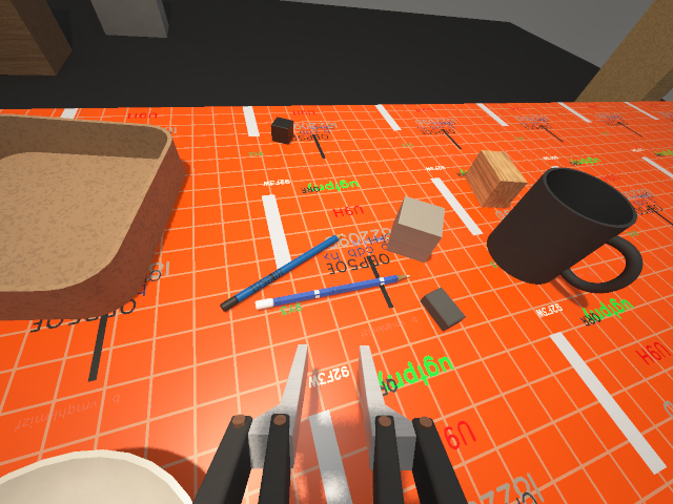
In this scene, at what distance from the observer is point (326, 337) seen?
22.8 centimetres

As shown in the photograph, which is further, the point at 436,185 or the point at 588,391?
the point at 436,185

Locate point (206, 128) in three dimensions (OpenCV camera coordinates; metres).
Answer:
(-0.184, -0.175, 0.386)

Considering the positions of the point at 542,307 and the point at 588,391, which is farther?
the point at 542,307

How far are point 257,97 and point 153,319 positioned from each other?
203.0cm

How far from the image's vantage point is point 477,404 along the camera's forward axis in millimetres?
212

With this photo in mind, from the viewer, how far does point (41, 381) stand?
184 mm

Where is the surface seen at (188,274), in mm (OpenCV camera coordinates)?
(-134, 20, 246)

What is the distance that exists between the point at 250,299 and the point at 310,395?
0.307 ft

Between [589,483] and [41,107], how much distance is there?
2398mm

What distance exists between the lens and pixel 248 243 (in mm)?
276

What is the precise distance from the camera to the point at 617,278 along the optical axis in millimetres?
238

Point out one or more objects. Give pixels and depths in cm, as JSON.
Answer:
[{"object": "pen", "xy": [278, 273], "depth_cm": 25.1}, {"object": "pencil", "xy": [327, 291], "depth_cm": 24.6}, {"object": "cube", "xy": [416, 229], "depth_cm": 25.8}, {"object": "block", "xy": [442, 309], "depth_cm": 24.3}, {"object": "mug", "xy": [565, 233], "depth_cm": 23.8}, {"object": "tray", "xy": [80, 213], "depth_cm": 26.7}]

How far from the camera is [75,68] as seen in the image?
177.8cm

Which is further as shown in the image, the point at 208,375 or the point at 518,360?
the point at 518,360

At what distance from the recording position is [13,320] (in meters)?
0.20

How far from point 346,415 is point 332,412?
0.033ft

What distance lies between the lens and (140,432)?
0.17m
